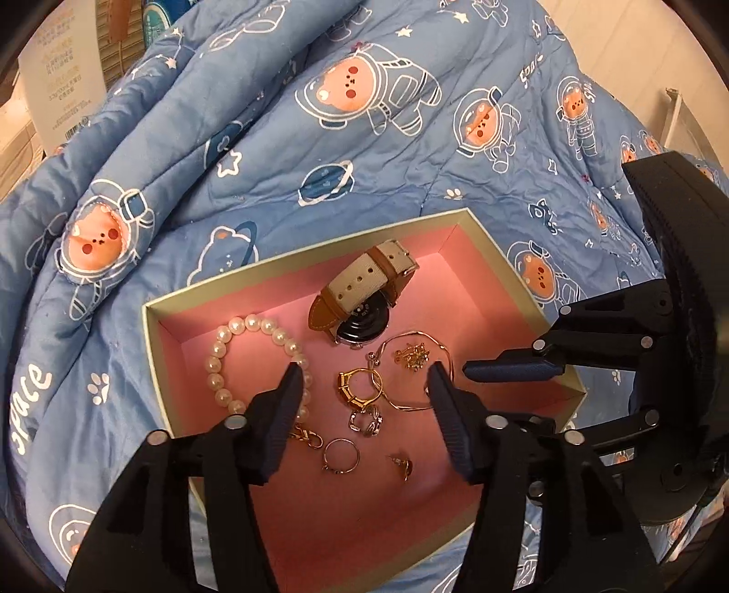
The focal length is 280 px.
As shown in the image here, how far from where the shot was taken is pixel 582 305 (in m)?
0.122

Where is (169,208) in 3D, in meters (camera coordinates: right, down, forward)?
(-0.124, -0.055, 0.142)

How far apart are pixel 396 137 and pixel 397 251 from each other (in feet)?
0.441

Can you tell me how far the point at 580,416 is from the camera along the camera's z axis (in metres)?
0.166

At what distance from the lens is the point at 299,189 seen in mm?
205

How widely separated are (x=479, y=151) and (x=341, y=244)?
200 mm

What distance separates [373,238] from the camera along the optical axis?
149 mm

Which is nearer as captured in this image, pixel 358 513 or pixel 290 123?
pixel 358 513

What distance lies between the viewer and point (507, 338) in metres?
0.176

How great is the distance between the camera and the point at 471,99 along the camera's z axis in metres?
0.198

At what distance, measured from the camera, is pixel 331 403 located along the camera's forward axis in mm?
142

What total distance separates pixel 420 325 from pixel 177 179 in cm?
18.2

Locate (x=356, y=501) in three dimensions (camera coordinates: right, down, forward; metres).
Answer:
(-0.004, 0.108, 0.118)

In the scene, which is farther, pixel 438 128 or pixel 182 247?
pixel 438 128

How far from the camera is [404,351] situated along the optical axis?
16.5cm

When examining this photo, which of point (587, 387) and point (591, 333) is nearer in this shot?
point (591, 333)

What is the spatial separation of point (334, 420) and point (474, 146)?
265mm
